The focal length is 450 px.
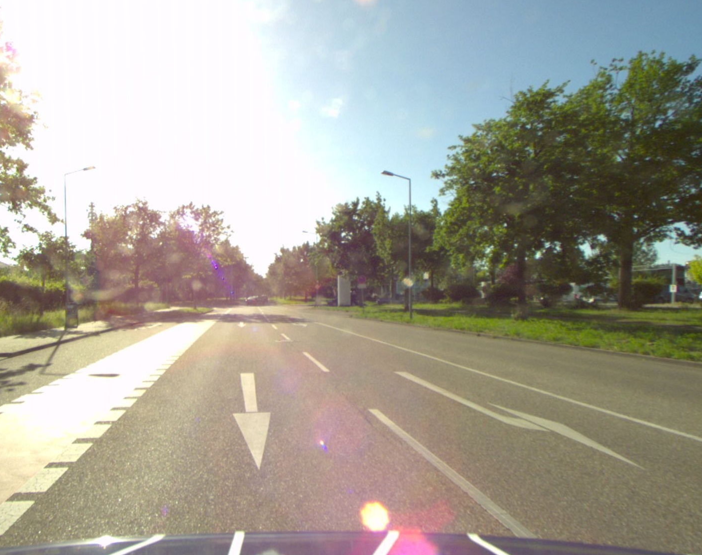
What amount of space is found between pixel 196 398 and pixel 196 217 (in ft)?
131

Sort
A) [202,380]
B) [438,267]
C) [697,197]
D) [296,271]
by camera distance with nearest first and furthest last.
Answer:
[202,380] → [697,197] → [438,267] → [296,271]

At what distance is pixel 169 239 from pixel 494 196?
36123 mm

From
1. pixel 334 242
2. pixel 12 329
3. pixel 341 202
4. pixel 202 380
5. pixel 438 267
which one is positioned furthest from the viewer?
pixel 438 267

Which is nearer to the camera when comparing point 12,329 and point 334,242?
point 12,329

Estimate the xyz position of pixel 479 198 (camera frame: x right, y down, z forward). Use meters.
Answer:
(4.80, -3.14, 20.57)

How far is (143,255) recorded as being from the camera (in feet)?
149

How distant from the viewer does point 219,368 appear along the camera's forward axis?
981cm

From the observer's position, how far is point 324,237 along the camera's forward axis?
49716 millimetres

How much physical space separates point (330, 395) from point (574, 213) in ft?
50.5

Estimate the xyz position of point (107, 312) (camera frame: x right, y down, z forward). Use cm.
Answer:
(-1704, 237, 2866)

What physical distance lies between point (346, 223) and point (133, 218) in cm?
2227

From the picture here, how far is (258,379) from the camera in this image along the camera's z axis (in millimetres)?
8678

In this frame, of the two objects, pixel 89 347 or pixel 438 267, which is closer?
pixel 89 347

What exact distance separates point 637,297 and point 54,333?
30415 millimetres

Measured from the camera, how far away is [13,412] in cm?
580

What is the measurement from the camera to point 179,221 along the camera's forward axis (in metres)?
42.9

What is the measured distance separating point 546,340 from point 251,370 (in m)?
11.0

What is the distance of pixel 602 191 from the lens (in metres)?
19.0

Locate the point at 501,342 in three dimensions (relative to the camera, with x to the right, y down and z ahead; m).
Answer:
(5.00, 2.36, 17.84)

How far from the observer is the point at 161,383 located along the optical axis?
8.14 m

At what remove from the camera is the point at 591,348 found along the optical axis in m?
15.0
